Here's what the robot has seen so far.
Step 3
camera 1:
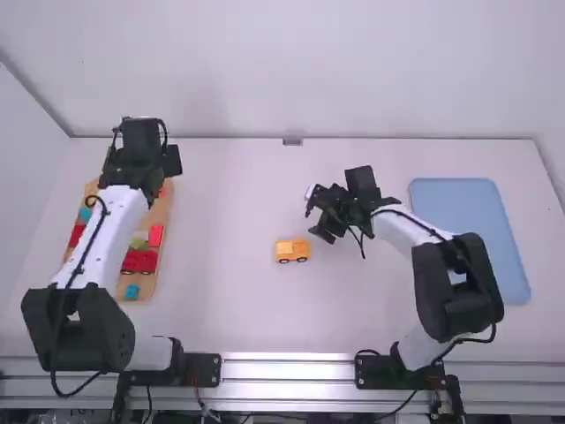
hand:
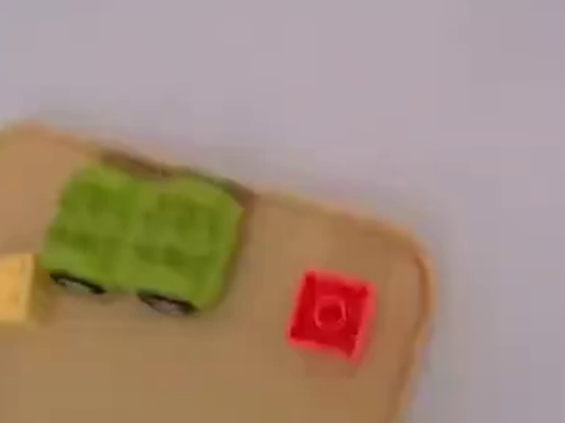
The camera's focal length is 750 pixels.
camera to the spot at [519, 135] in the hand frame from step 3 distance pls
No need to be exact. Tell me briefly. Looks like 36 cm.
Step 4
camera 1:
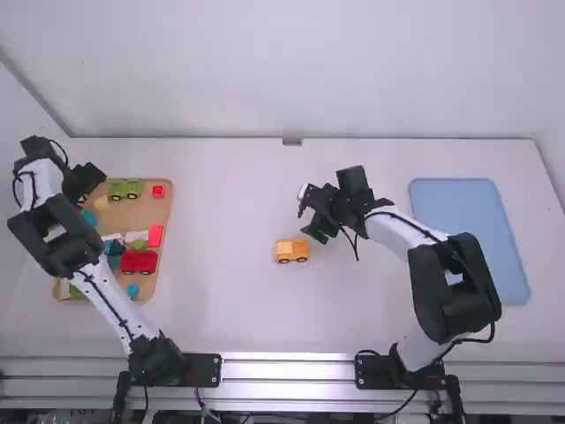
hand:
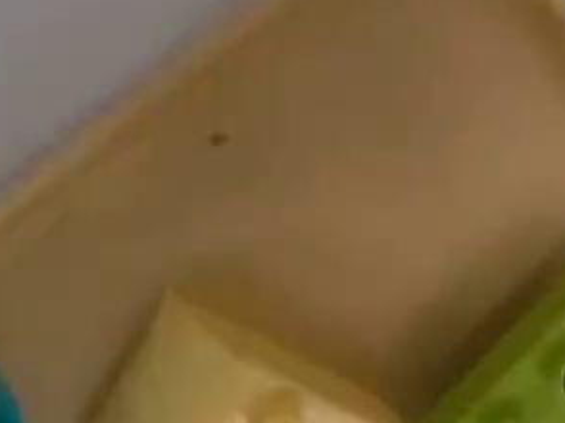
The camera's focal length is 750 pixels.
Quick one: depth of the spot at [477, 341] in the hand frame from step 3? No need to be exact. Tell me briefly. The spot at [477, 341] in the hand frame from step 3 sits about 33 cm away.
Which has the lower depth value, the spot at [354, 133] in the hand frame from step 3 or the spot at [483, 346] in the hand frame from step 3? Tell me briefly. The spot at [483, 346] in the hand frame from step 3, it seems.
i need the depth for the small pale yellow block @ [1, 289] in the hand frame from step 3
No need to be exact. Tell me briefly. Maybe 38 cm.
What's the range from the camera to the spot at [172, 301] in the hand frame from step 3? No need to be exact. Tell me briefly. It's 35 cm away.
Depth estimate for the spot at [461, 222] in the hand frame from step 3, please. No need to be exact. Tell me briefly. 35 cm, roughly.
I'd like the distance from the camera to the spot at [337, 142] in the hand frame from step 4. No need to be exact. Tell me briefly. It's about 14 cm away.
